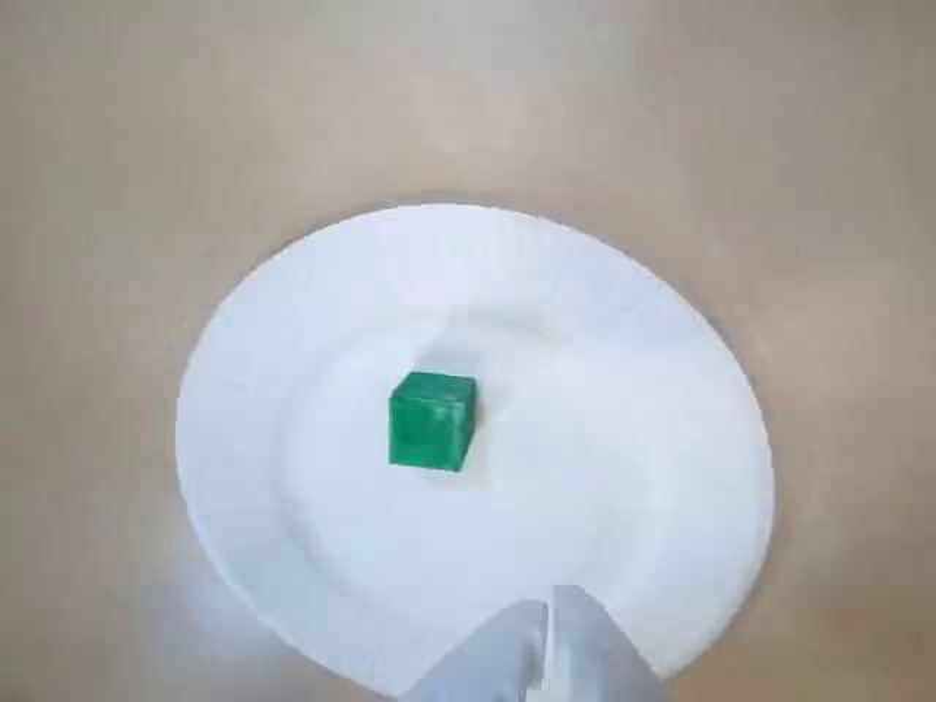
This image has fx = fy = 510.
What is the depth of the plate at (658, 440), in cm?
16.3
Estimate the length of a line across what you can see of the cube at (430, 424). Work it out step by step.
Physical size: about 3.0 cm
Edge pixels: (425, 469), (437, 373)
Size in the image = sqrt((437 - 425)^2 + (469 - 373)^2) = 97 px
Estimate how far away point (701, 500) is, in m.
0.16
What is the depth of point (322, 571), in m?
0.20
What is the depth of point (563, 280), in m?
0.14
